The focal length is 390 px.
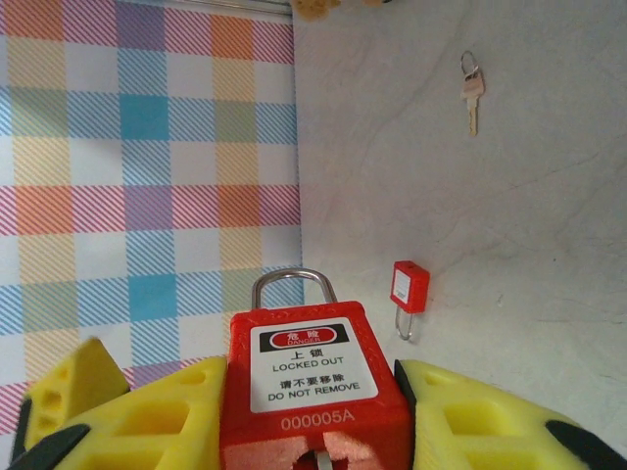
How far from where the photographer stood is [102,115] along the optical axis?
0.72 meters

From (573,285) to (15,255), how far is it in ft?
2.66

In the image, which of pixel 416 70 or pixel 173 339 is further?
pixel 173 339

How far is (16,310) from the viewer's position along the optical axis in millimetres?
674

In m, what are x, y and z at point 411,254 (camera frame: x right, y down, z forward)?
(0.113, 0.019, 0.422)

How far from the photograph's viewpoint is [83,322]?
27.84 inches

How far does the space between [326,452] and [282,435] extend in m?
0.01

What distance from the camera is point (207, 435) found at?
0.06m

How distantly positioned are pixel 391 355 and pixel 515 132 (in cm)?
29.7

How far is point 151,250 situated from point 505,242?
2.097ft

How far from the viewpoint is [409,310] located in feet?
1.31

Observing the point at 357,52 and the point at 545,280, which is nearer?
the point at 545,280

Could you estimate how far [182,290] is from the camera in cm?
76.3

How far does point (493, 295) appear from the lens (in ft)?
1.03

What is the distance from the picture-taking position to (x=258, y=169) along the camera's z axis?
81.1 centimetres

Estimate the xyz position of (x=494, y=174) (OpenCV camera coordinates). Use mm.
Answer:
(149, -49, 307)

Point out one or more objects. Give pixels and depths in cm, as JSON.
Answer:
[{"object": "worktop", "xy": [529, 225], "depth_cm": 27.9}, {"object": "red padlock", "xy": [312, 377], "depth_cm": 8.4}, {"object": "key", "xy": [471, 93], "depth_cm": 32.4}]

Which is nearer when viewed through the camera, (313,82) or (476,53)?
(476,53)
